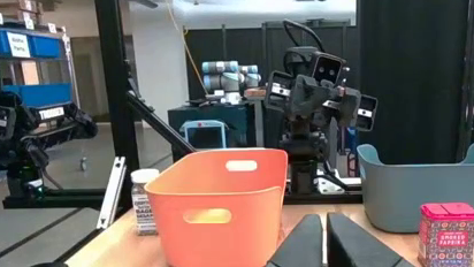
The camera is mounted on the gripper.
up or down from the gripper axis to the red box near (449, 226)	Down.
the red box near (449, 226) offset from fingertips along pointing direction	31.9 cm.
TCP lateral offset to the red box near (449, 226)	Right: 19.6 cm.
